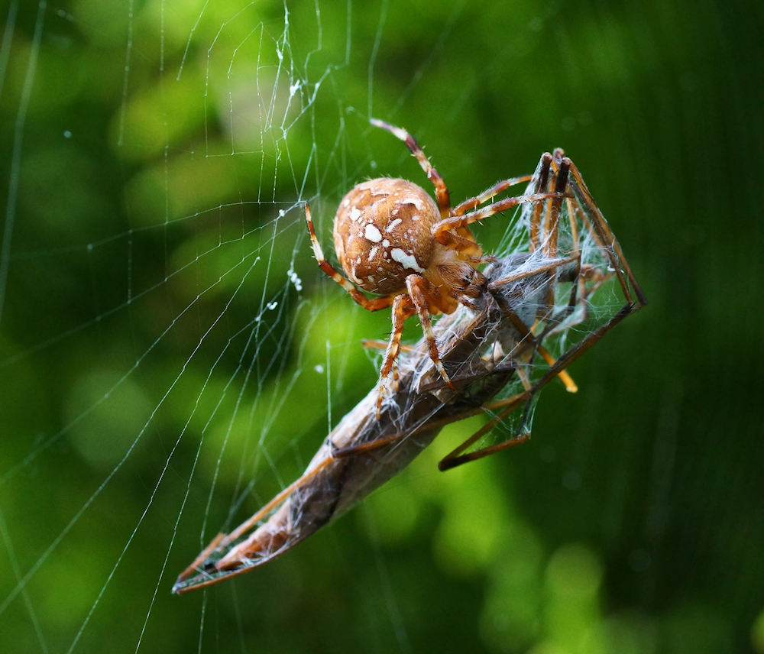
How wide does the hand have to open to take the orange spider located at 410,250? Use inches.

Around 0.7 inches across.

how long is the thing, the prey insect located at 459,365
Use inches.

I make the prey insect located at 459,365 about 1.3 inches.

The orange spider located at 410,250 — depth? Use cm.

It's 6.2 centimetres away.

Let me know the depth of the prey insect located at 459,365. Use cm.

Roughly 5.2 centimetres.

